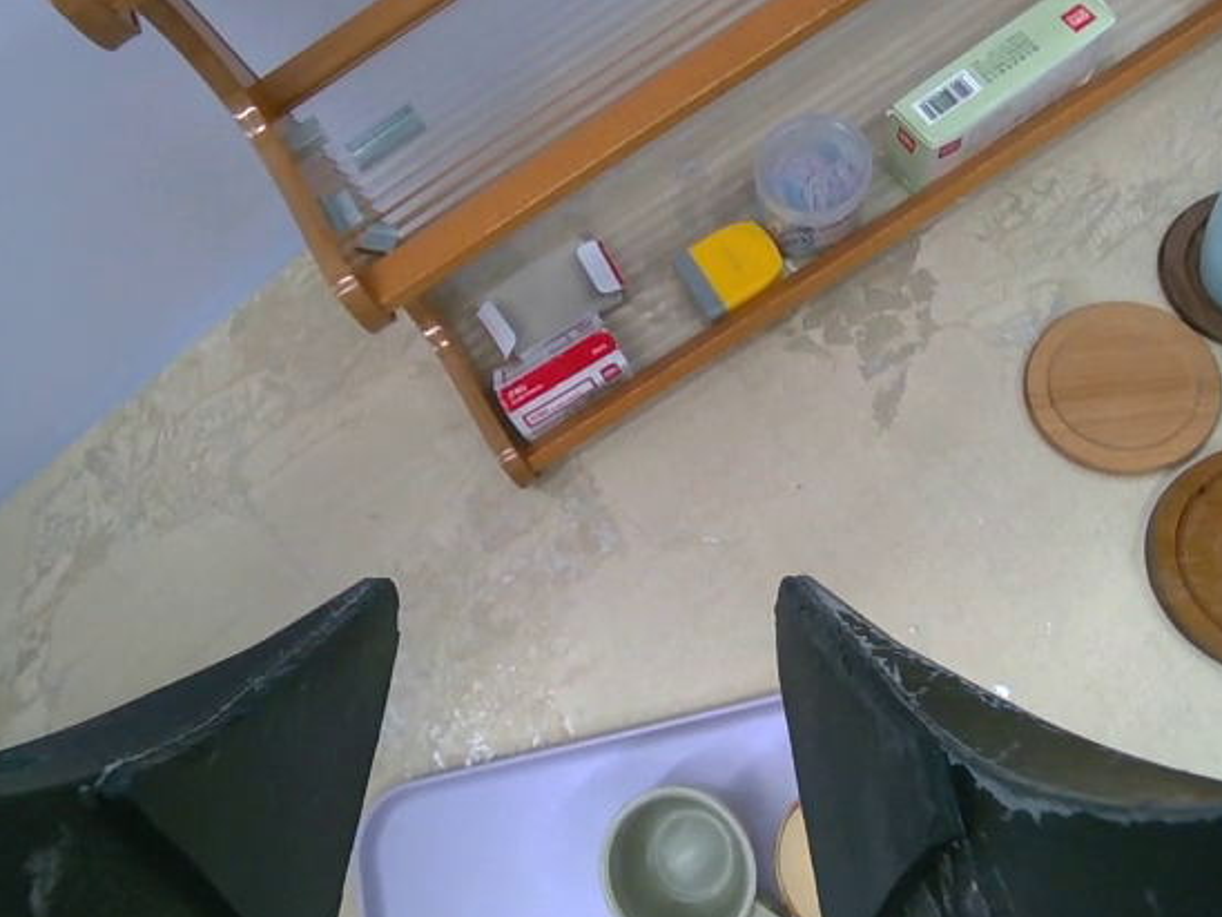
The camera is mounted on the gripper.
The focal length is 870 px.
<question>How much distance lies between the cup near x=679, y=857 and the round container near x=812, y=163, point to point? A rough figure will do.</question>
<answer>Somewhere around 36 centimeters.</answer>
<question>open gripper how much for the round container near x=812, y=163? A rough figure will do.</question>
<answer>My estimate is 6 centimeters.</answer>
